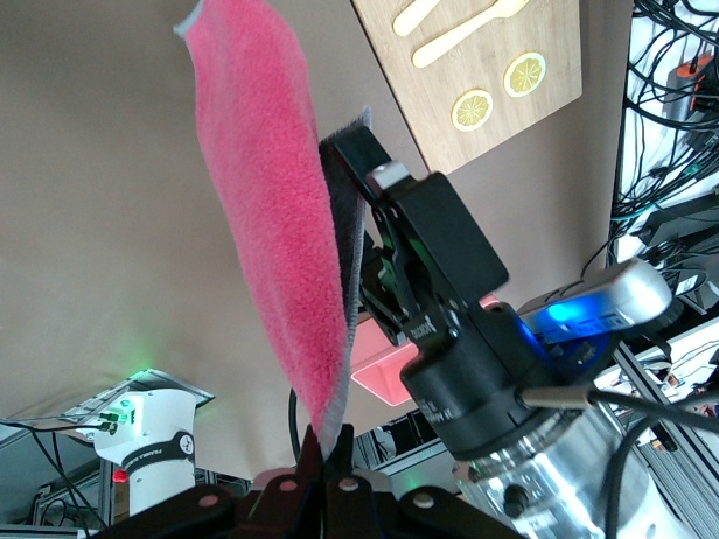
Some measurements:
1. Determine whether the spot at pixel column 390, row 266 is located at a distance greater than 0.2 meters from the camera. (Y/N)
Y
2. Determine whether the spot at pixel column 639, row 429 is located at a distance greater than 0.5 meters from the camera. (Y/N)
N
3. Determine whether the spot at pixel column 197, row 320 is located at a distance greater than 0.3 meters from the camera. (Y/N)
Y
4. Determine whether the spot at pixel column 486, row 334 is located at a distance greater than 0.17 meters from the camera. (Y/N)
Y
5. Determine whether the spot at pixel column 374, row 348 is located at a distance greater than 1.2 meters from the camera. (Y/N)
N
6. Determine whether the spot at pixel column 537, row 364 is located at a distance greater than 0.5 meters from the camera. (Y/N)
N
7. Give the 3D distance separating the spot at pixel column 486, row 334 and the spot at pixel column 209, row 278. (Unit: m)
0.553
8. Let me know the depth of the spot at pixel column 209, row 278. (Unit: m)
0.713
